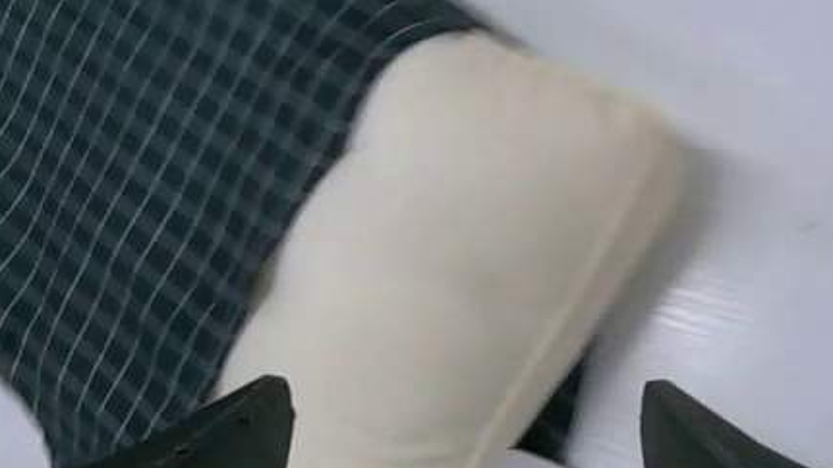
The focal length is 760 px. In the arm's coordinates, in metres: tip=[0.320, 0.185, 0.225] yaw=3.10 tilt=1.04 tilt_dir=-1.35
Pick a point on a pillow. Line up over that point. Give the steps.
Pillow: pixel (437, 362)
Where the gripper would land: (674, 390)
Gap right in the picture ≈ -0.074 m
Gap up in the picture ≈ 0.011 m
Picture right, in the arm's axes = (cos(yaw), sin(yaw)) = (cos(3.10), sin(3.10)) = (-0.999, 0.042)
Picture up, in the arm's axes = (-sin(yaw), cos(yaw)) = (-0.042, -0.999)
Move = gap right × picture right + gap up × picture up = -0.074 × (-0.999, 0.042) + 0.011 × (-0.042, -0.999) = (0.073, -0.014) m
New position = tip + move = (0.320, 0.185) + (0.073, -0.014) = (0.393, 0.171) m
Distance to move = √(0.073² + (-0.014)²) = 0.074 m
Lined up before the move (within 0.02 m)? 0.074 ≥ 0.02, so no
